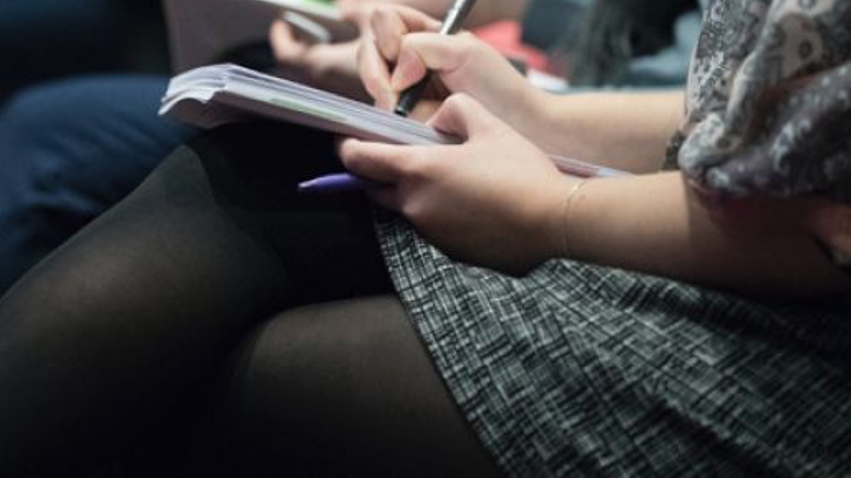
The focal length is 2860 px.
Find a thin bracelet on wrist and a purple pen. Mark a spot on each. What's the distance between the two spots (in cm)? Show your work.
Thin bracelet on wrist: at (568, 216), depth ~ 170.8 cm
Purple pen: at (337, 183), depth ~ 176.4 cm
Difference across the image ~ 13.6 cm
Depth difference = 176.4 - 170.8 = 5.6 cm
Distance = sqrt(difference across the image**2 + depth difference**2) = sqrt(13.6**2 + 5.6**2) = 14.7 cm
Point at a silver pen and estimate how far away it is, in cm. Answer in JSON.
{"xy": [458, 10], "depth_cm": 190.9}
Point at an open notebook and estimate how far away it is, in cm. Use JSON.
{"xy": [304, 108], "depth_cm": 173.5}
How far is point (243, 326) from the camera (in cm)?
173.2
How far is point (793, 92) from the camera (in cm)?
161.4
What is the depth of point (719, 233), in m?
1.662
